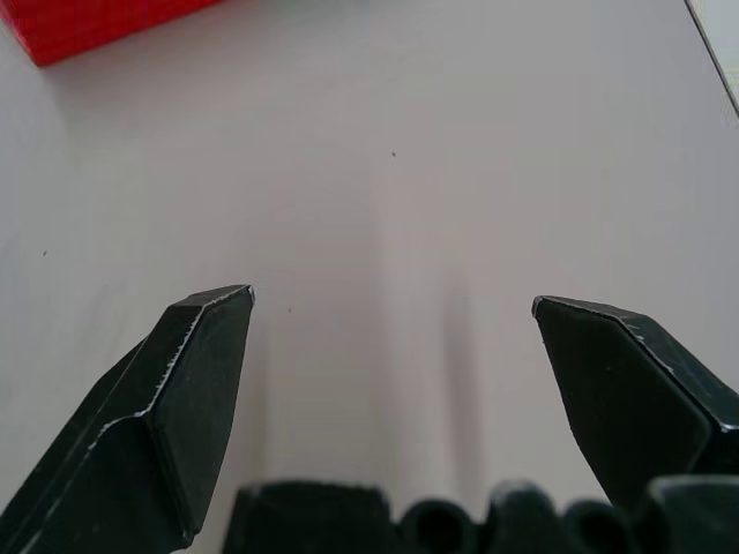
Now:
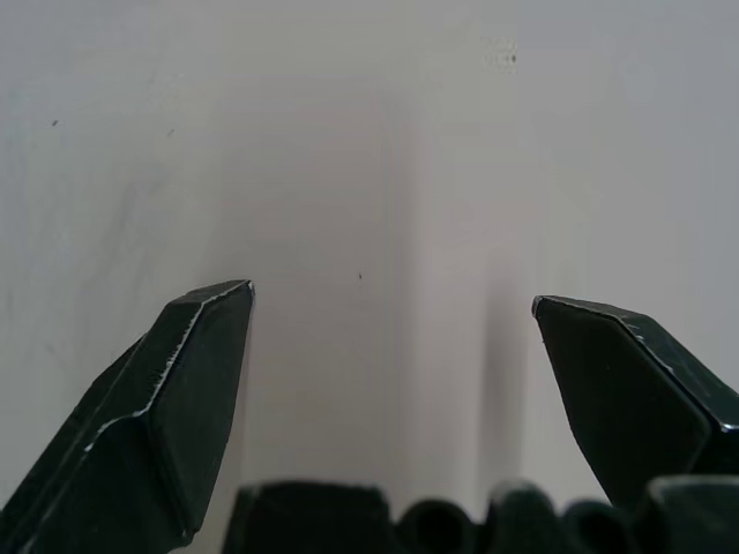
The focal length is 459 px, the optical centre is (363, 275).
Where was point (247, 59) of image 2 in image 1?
[186, 183]
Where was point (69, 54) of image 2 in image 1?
[56, 199]
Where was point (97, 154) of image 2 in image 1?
[80, 267]
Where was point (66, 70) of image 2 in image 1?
[54, 211]
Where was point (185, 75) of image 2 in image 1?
[141, 201]
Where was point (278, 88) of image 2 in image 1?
[212, 200]
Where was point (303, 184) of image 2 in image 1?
[237, 268]
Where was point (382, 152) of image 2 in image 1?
[297, 236]
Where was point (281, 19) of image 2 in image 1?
[209, 150]
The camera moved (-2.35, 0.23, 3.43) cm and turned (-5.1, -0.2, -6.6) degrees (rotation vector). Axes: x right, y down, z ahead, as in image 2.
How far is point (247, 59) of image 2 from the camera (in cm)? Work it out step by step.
In image 1: (186, 183)
Lens distortion: small
Corrected for the turn = (186, 183) rotated by (5.1, 0.2, 6.6) degrees = (198, 120)
Disparity in y = 120 − 59 = 61 px
Pixels from centre = 120 − 275 = -155 px
Depth = (focal length × move down − pixels from centre × move ahead) / disparity = (459 × 0.23 − (-155) × 3.43) / 61 = (105.57 − (-531.65)) / 61 = 637.22 / 61 = 10.4 cm
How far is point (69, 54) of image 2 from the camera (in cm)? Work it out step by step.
In image 1: (56, 199)
Lens distortion: small
Corrected for the turn = (56, 199) rotated by (5.1, 0.2, 6.6) degrees = (65, 121)
Disparity in y = 121 − 54 = 67 px
Pixels from centre = 121 − 275 = -154 px
Depth = (focal length × move down − pixels from centre × move ahead) / disparity = (459 × 0.23 − (-154) × 3.43) / 67 = (105.57 − (-528.22)) / 67 = 633.79 / 67 = 9.5 cm
